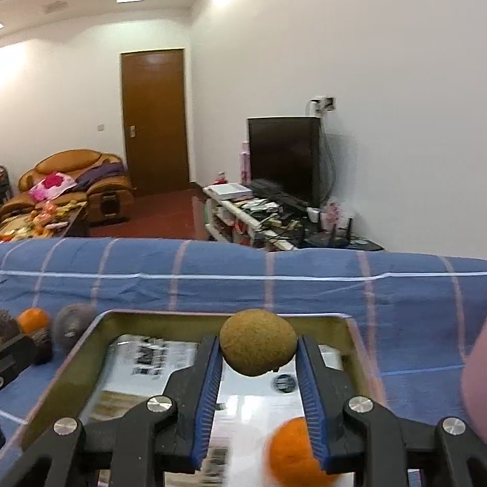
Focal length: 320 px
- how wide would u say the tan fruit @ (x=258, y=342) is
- Just about 3 cm.
